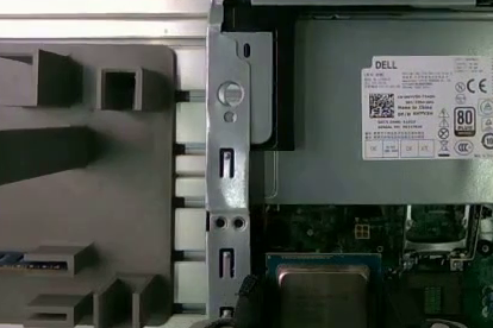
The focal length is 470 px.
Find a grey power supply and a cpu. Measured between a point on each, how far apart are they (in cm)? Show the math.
Grey power supply: at (428, 115), depth ≈ 19.3 cm
Cpu: at (323, 313), depth ≈ 14.7 cm
Gap in the image plane ≈ 7.6 cm
Depth gap = 19.3 - 14.7 = 4.6 cm
Total distance = √(gap in the image plane² + depth gap²) = √(7.6² + 4.6²) = 8.9 cm
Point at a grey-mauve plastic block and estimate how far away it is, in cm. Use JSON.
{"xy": [35, 188], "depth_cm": 34.6}
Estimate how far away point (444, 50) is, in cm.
19.3
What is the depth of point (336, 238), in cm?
33.1
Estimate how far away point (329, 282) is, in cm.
14.7
